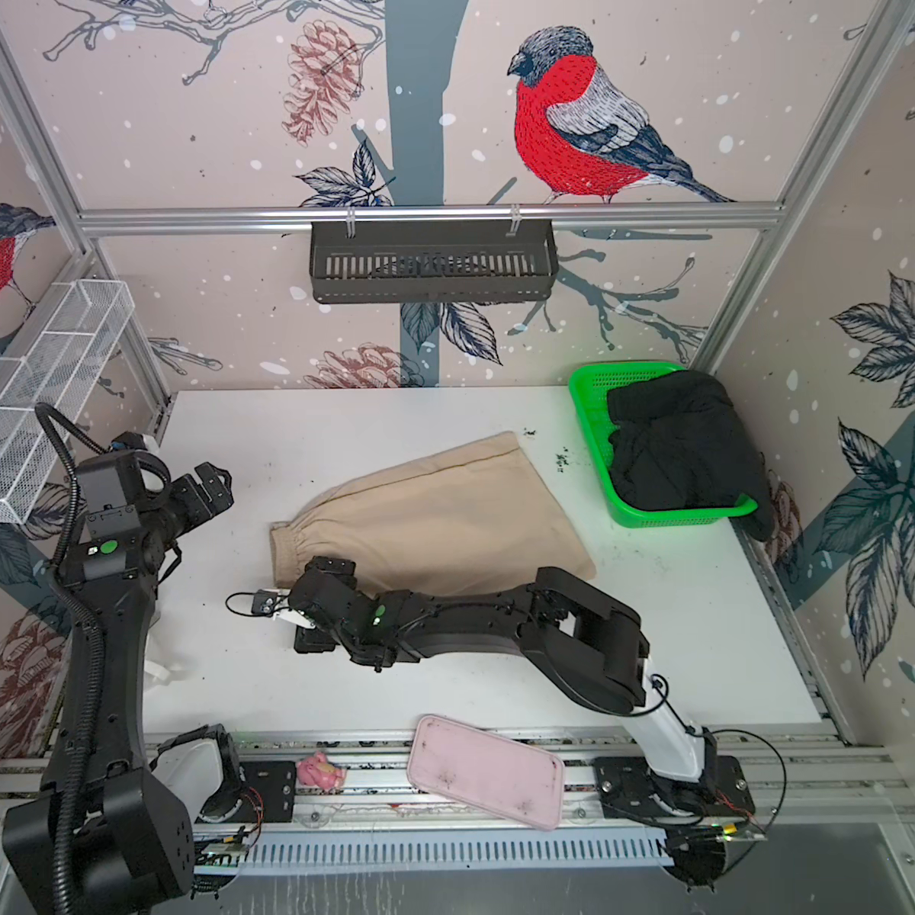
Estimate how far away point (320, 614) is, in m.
0.681
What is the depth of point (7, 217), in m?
0.812
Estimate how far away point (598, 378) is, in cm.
115.6
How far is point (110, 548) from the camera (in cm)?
53.8
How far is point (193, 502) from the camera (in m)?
0.698
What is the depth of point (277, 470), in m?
1.108
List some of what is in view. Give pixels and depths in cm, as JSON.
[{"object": "horizontal aluminium frame bar", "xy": [324, 219], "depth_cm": 92.7}, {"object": "black hanging wire basket", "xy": [375, 261], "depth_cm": 95.3}]
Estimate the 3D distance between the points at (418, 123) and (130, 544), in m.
0.742
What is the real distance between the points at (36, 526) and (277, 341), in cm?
55.7
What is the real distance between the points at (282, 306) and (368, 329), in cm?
18.0
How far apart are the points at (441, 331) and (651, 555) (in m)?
0.588
